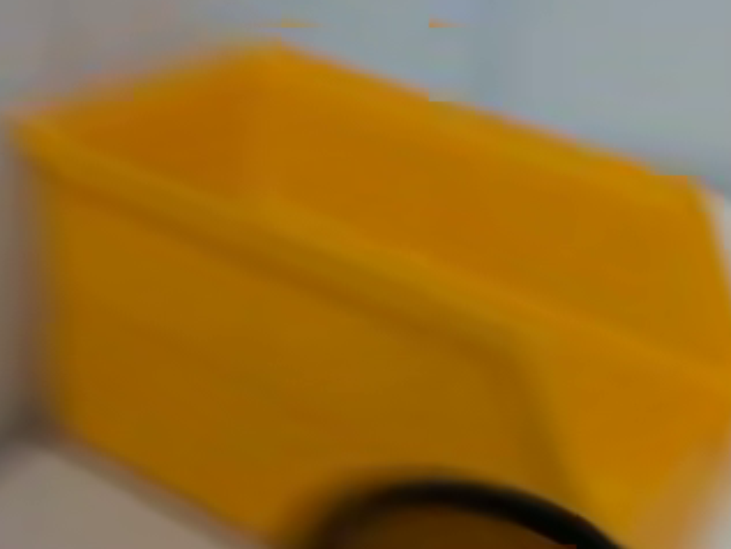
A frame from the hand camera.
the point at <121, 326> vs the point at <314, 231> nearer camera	The point at <121, 326>.
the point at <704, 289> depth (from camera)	477 mm.
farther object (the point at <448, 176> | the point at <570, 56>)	The point at <570, 56>.
